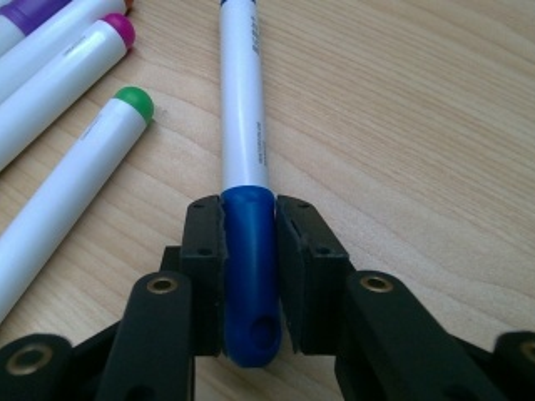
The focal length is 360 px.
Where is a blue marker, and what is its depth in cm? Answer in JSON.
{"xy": [251, 313], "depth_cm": 8.0}
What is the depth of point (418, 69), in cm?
14.3
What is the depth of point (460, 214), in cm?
11.9
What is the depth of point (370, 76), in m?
0.142
